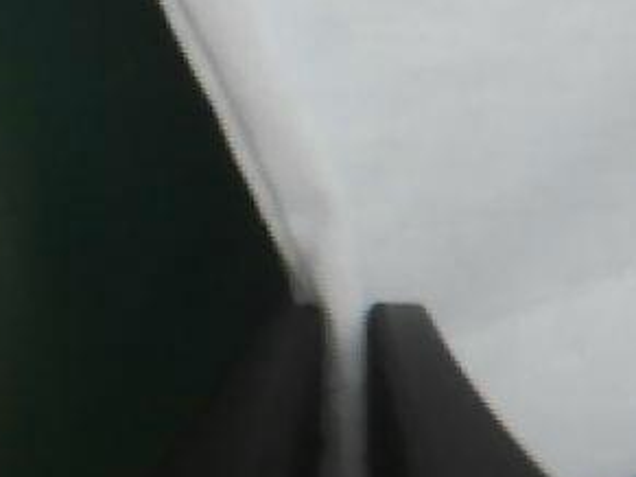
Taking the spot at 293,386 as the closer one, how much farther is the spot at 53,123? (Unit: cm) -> 5.4
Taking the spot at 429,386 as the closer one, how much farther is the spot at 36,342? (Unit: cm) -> 6.2
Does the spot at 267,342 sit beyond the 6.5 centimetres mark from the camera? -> Yes.
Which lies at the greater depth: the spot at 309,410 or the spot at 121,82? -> spot at 121,82
